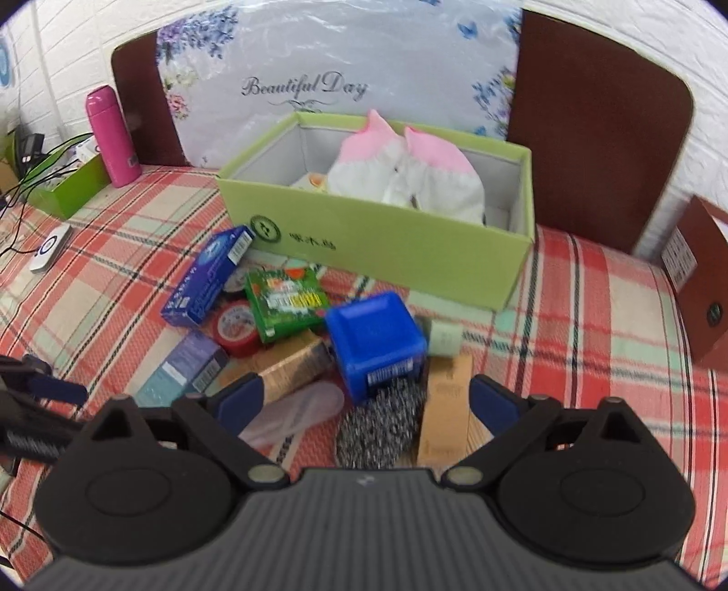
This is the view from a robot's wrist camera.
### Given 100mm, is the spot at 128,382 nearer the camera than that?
Nope.

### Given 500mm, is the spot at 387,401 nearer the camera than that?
Yep.

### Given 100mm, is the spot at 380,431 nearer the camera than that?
Nope.

